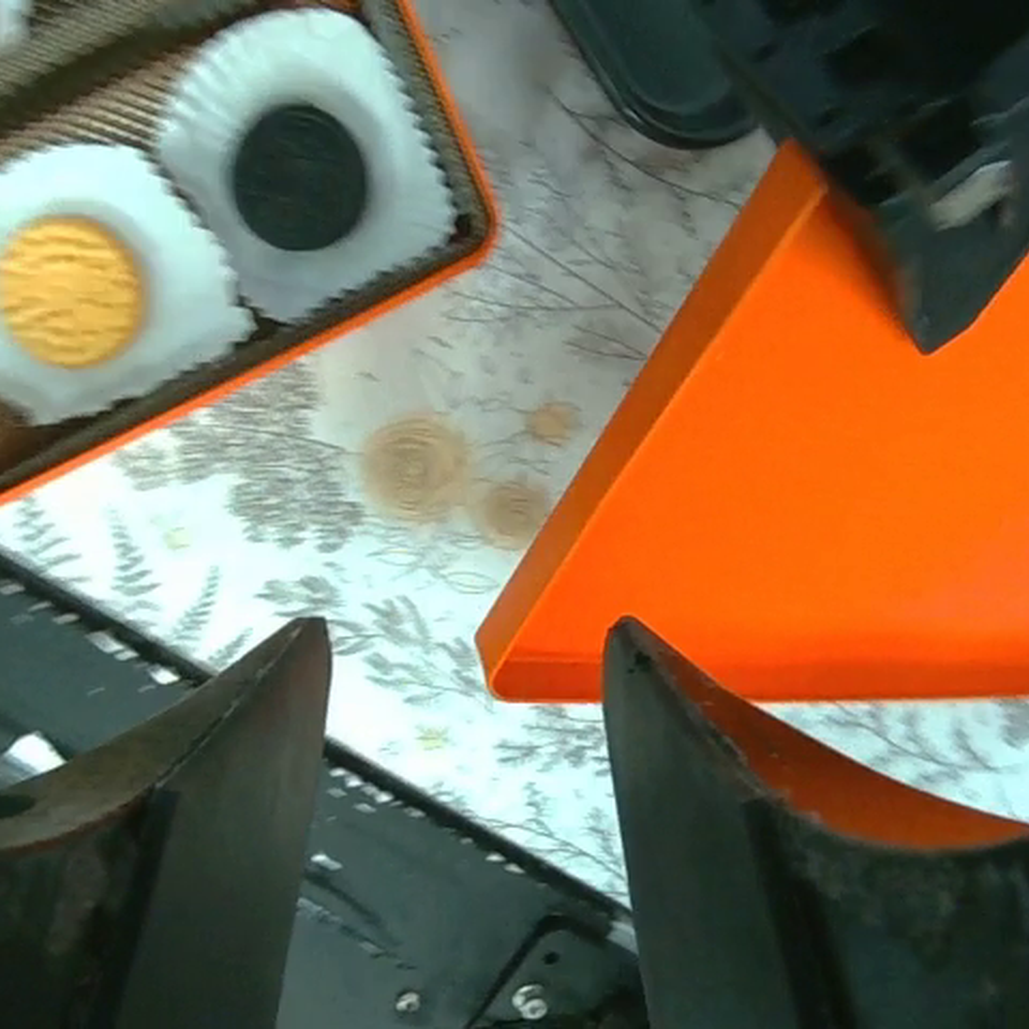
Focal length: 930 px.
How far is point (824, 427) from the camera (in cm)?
23.1
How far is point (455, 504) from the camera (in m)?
0.356
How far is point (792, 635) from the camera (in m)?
0.291
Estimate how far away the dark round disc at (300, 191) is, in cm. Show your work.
Actual size: about 4.7 cm
Edges: (300, 103), (300, 249)
Size in the image = 249 - 103 = 146 px
Depth = focal length * actual size / size in the image = 930 * 4.7 / 146 = 29.9 cm
